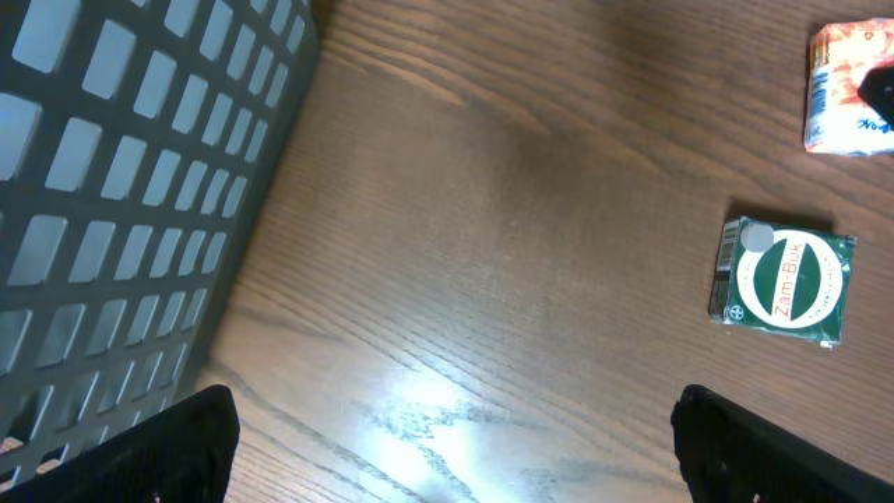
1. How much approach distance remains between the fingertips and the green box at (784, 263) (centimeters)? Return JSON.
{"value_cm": 16}
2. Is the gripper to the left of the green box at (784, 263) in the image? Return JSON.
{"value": true}
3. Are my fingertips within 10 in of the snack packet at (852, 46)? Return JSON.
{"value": false}
